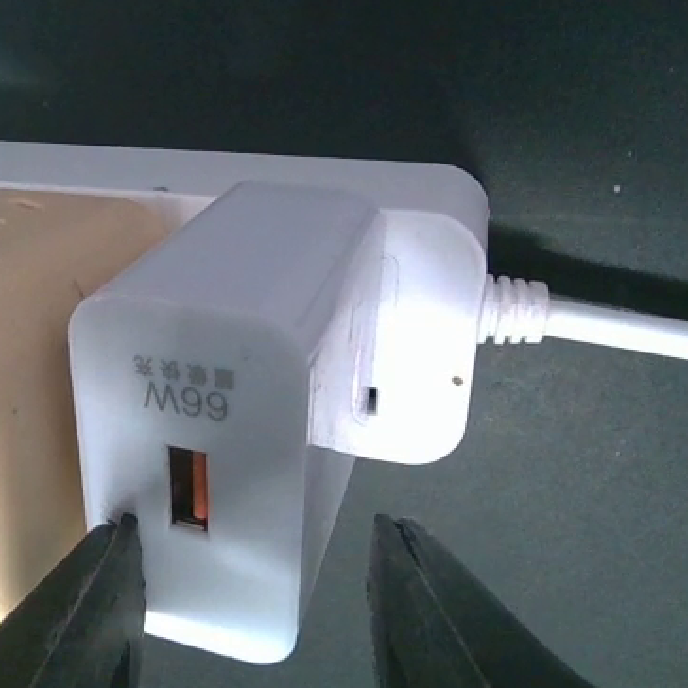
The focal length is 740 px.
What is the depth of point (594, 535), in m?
0.164
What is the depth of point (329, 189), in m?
0.114
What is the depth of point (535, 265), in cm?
14.4
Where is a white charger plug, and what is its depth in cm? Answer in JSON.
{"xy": [225, 354], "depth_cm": 7.4}
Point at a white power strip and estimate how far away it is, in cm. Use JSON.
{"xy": [435, 206], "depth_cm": 11.2}
